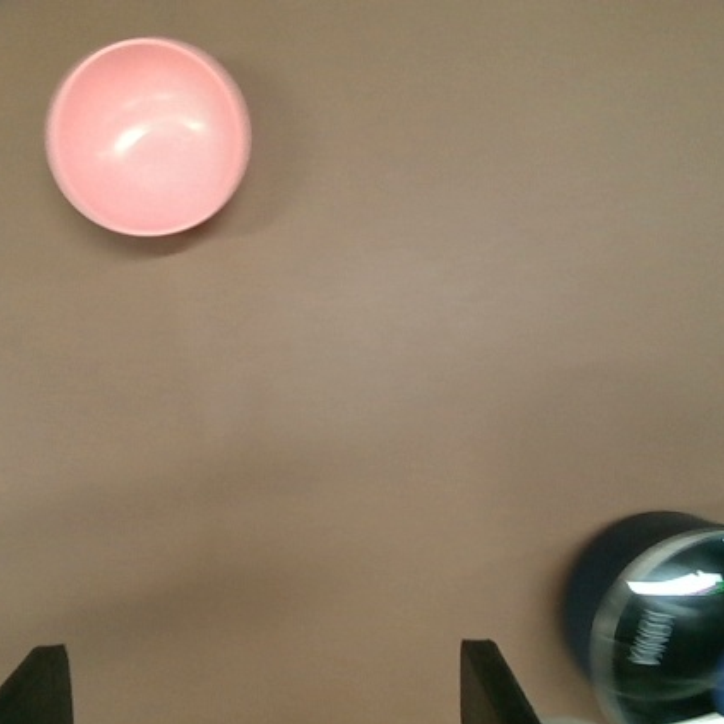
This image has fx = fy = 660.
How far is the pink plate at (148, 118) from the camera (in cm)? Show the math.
Physical size ≈ 14.2 cm
Edge pixels: (47, 136), (249, 136)
Size in the image = 249 − 47 = 202 px
Distance from the camera = focal length × physical size / size in the image = 660 × 14.2 / 202 = 46.4 cm
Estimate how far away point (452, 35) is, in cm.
50.3
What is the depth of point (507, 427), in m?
0.517
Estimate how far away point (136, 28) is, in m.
0.504
